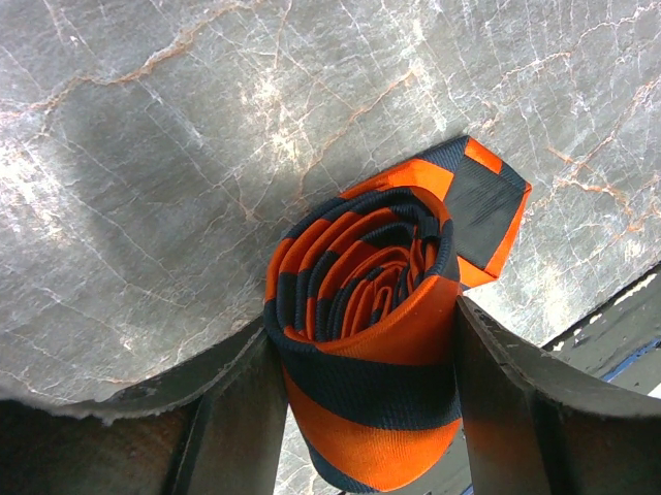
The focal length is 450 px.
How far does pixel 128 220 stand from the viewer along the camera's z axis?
142 mm

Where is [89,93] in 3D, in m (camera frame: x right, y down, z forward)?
(-0.064, -0.042, 0.127)

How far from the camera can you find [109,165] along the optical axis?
135 millimetres

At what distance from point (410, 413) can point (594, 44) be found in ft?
0.610

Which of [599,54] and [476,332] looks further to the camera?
[599,54]

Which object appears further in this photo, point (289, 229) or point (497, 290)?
point (497, 290)

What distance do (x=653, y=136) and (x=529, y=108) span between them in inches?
4.03

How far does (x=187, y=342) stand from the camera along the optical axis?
6.38 inches

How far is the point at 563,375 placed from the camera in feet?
0.253

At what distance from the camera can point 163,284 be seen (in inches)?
5.99

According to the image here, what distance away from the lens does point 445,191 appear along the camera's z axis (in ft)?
0.583

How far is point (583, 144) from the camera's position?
210mm

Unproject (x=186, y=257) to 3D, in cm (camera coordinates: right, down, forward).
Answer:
(-4.7, 0.3, 15.2)

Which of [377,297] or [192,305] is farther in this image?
[192,305]

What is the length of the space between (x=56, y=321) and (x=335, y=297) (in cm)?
8.4

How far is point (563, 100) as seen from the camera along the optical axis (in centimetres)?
19.6

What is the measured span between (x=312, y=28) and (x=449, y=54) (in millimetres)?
55

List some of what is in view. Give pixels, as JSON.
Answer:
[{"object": "striped tie", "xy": [369, 278]}]
